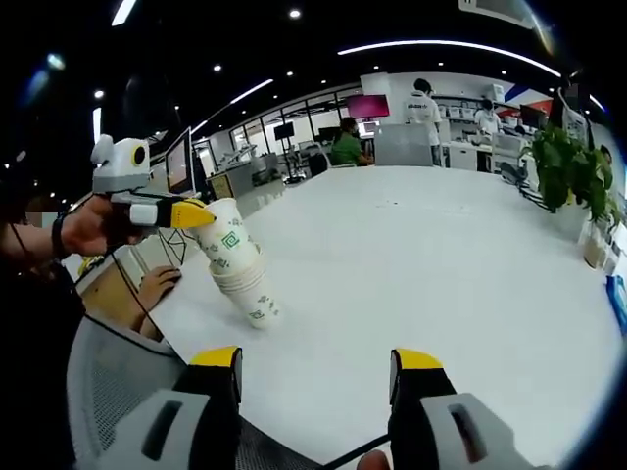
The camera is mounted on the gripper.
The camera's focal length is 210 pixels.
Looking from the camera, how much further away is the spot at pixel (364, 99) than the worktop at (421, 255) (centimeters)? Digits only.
191
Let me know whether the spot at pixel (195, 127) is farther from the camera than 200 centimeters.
Yep.
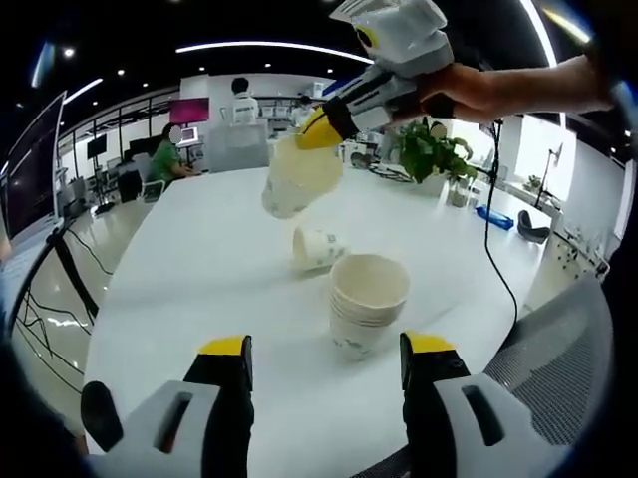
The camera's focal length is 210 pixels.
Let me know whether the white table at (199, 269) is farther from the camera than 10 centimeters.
Yep.
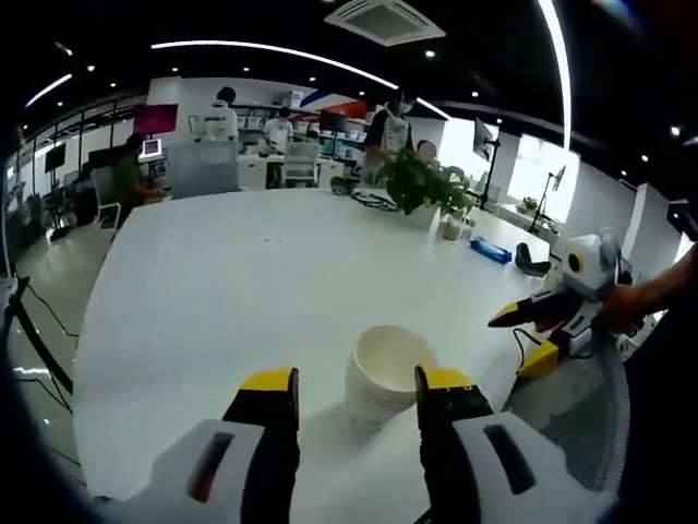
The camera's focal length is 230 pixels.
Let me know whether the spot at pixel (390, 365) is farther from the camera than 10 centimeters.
Yep.
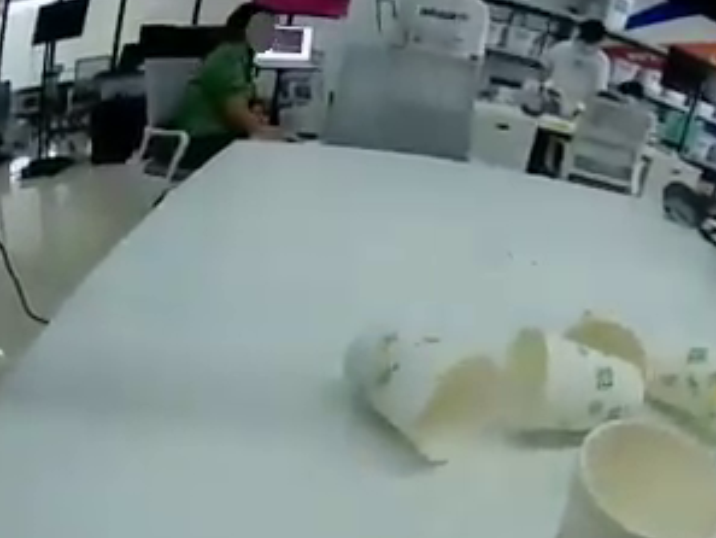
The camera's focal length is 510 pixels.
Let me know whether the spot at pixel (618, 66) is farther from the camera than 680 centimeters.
Nope.
